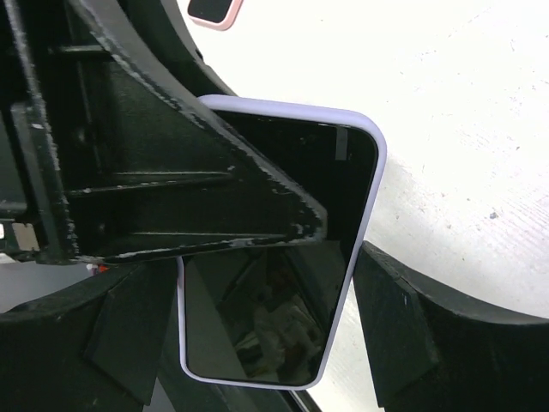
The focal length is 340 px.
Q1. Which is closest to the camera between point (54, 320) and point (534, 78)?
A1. That would be point (54, 320).

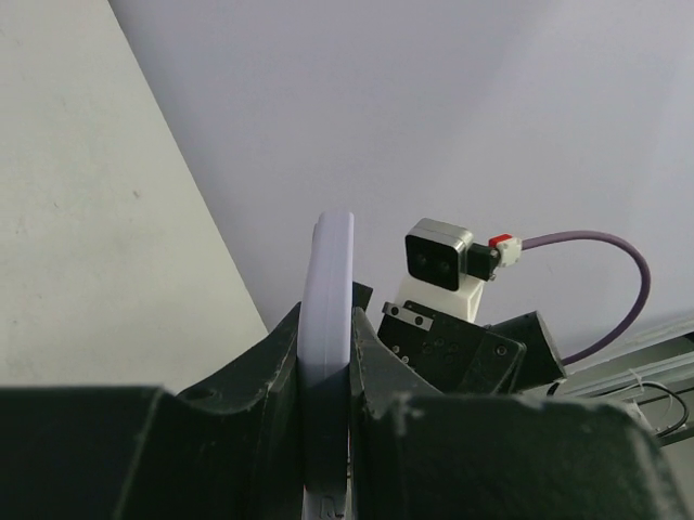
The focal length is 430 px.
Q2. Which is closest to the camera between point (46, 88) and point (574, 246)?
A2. That would be point (46, 88).

